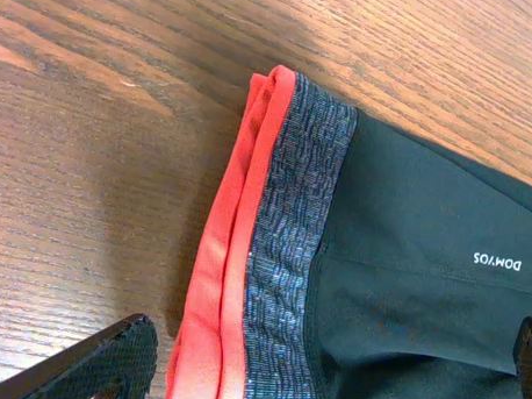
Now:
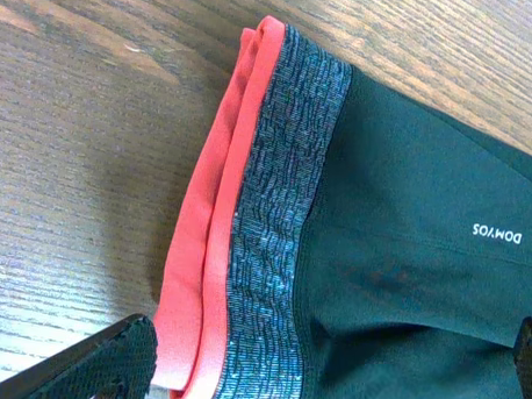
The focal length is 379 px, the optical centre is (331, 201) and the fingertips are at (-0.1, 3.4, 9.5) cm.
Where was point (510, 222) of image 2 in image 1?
[509, 250]
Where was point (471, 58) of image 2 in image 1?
[456, 83]
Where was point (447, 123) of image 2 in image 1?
[445, 158]
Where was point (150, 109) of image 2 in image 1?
[145, 141]
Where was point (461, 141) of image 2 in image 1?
[459, 173]
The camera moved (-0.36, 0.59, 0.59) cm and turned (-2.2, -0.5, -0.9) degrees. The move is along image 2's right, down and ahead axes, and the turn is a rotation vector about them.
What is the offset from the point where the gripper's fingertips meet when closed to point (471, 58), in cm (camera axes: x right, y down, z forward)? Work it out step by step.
Same point in image 1: (456, 83)
Lens distortion: small
With the camera's turn undone = (456, 83) rotated by (2.2, 0.5, 0.9) degrees = (463, 69)
Shift in y = 69 - 58 = 11 px
Pixels from centre = 69 - 201 = -132 px
Depth = (focal length * move down - pixels from centre * move ahead) / shift = (379 * 0.59 - (-132) * 0.59) / 11 = (223.61 - (-77.88)) / 11 = 301.49 / 11 = 27.4 cm
Right of the camera ≈ 10.3 cm
Down from the camera ≈ -10.5 cm
Offset = (right, down, depth) - fingertips = (10.3, -10.5, 27.4) - (-0.1, 3.4, 9.5) = (10.4, -13.9, 17.9) cm
Between the fingers? no
